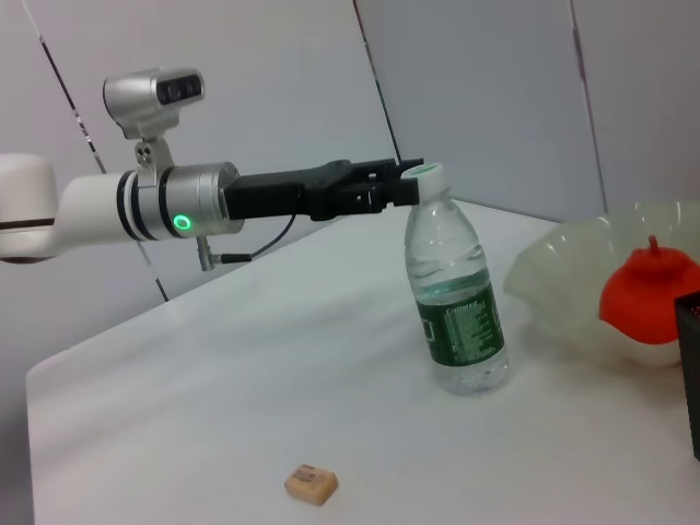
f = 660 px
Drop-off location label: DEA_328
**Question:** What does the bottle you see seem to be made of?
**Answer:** Clear plastic

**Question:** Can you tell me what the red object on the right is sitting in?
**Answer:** A pale bowl with a wavy rim

**Question:** Can you estimate how wide the bottle seen at 456,294 actually is?
**Answer:** 5.9 cm

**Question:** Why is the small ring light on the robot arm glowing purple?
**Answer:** The ring light on the arm is actually glowing green, not purple.

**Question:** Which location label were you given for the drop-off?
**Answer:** The drop-off location label is DEA_328.

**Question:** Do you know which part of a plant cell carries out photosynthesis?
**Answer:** The chloroplast

